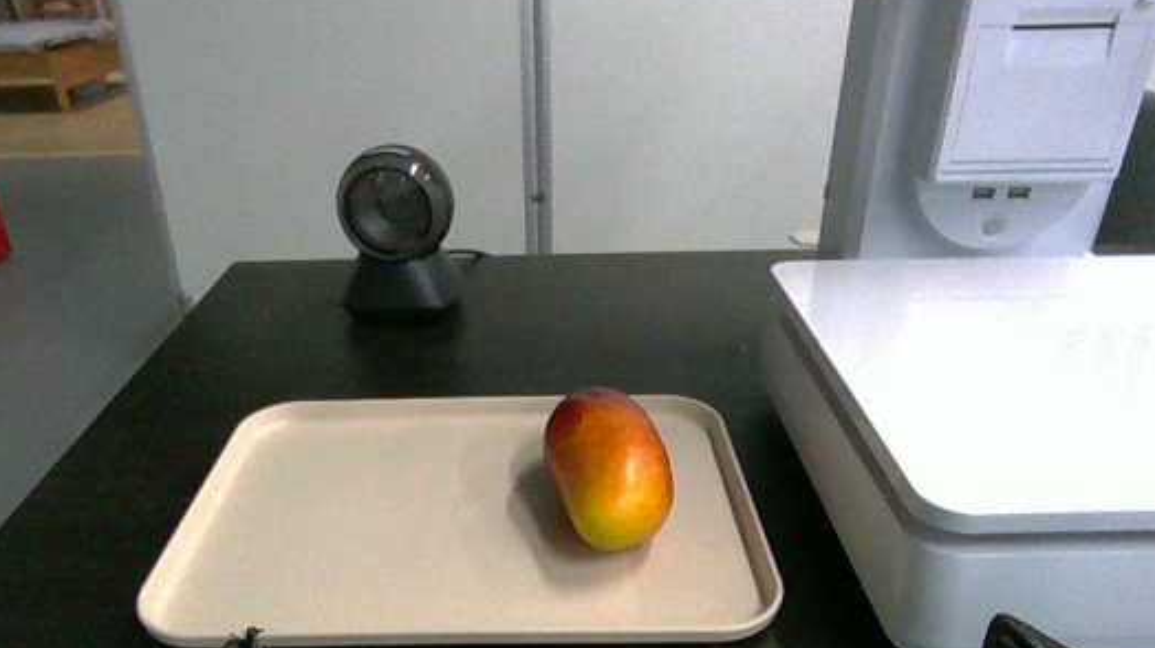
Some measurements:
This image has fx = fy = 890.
the mango_width ... 56 millimetres
sensor-to-beige tray distance ... 485 millimetres
